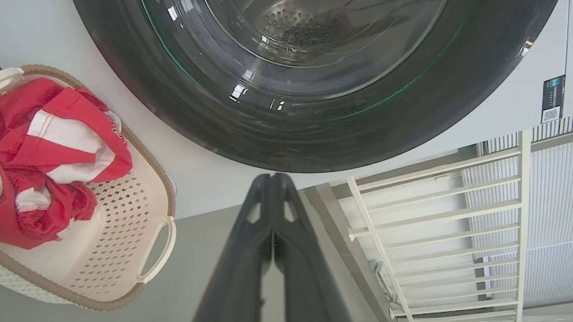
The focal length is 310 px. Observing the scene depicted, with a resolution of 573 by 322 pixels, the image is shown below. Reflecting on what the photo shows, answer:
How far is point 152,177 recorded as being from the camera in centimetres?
50.4

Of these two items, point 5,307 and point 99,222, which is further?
point 99,222

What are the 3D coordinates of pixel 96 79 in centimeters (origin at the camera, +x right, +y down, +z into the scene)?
(-27.2, -11.8, 41.8)

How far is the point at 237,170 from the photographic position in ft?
1.595

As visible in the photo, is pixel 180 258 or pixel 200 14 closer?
pixel 200 14

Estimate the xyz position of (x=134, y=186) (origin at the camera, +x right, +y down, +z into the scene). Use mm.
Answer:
(-261, 44, 513)

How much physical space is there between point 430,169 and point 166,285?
1.304 meters

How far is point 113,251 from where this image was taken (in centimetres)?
47.7

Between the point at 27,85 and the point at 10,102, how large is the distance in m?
0.028

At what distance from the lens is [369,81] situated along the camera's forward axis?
403mm

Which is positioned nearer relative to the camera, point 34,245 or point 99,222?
point 34,245

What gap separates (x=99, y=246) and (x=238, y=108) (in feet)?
1.093

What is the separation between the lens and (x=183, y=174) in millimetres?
515

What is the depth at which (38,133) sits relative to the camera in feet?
1.108

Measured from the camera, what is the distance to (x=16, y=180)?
333 mm

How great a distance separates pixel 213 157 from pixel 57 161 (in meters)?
0.207

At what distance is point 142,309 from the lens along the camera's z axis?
1.921ft

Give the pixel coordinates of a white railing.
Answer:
(523, 226)
